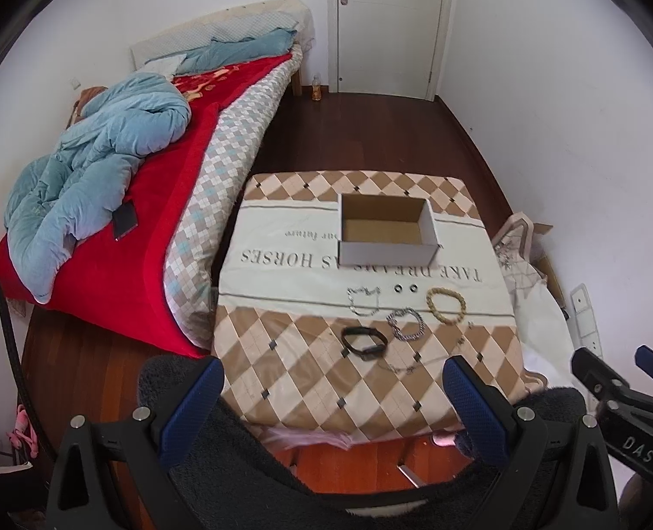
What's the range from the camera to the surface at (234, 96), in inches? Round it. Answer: 36 inches
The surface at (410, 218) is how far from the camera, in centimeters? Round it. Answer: 55 centimeters
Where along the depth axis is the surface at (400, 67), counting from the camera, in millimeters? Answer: 1708 millimeters
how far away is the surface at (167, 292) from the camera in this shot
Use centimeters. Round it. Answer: 48 centimeters
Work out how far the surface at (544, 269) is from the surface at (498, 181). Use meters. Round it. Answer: 0.64 meters
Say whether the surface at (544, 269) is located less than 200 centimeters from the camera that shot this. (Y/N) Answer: Y
